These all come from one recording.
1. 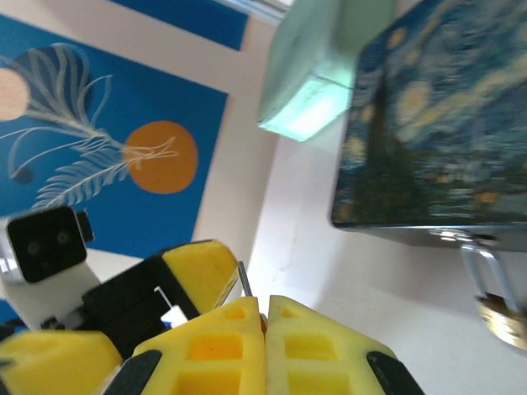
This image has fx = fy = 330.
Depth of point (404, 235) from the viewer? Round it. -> 25 cm
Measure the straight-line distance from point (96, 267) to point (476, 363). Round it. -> 68 cm
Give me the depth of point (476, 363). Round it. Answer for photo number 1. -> 23 cm
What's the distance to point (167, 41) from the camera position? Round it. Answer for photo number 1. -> 75 cm
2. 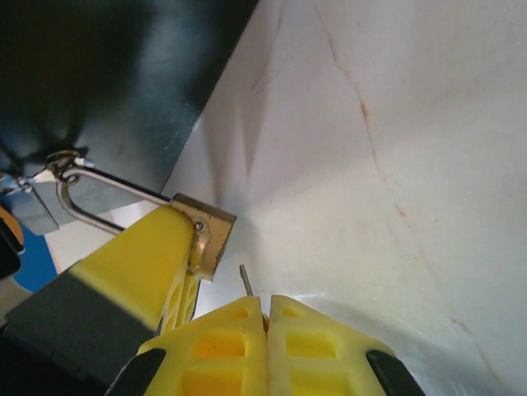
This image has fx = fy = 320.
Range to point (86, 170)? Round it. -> 14 cm
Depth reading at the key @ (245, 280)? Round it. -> 15 cm
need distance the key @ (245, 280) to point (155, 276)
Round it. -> 5 cm
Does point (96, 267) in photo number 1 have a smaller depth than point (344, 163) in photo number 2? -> Nope
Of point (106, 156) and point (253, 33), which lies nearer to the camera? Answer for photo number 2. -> Point (253, 33)
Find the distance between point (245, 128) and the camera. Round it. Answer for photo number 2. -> 11 cm
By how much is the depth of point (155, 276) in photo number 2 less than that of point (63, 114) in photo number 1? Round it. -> 57 cm
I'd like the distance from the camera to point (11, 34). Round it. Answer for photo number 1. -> 65 cm
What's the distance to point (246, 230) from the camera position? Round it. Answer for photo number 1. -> 79 cm
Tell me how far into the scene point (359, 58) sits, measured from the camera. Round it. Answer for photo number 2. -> 7 cm
